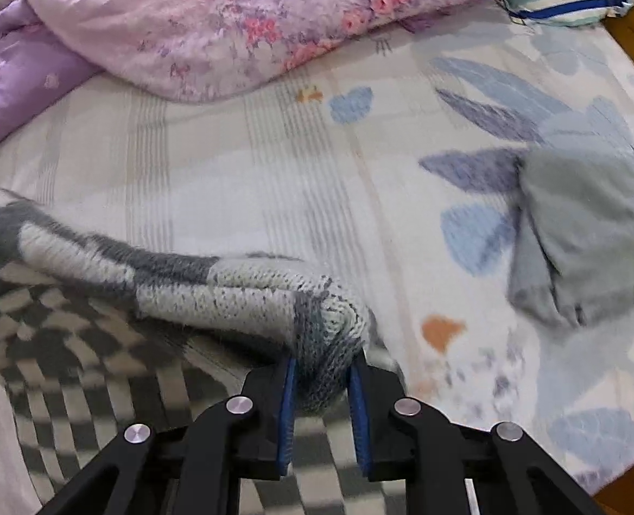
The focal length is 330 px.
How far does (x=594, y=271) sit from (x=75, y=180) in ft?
2.467

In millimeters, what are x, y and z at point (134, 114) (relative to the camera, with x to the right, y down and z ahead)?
(-291, -229, 442)

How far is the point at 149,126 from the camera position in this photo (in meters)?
0.435

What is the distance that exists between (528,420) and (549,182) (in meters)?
0.296

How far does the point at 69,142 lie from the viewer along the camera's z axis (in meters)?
0.440

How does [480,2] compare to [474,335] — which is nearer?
[474,335]

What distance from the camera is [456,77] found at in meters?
0.429

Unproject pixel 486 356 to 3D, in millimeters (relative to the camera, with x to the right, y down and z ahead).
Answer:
(196, 114, 340)

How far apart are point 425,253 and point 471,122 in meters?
0.207

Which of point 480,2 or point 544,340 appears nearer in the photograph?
point 544,340

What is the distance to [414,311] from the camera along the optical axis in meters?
0.356

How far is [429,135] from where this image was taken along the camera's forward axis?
1.329 feet

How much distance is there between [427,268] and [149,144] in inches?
16.42

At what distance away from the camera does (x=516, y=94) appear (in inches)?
16.39

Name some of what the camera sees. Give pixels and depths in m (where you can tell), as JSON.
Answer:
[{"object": "sweater", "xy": [113, 281]}, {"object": "folded grey garment", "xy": [585, 243], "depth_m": 0.318}]

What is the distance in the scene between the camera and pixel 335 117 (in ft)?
1.382

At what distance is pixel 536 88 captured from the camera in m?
0.418
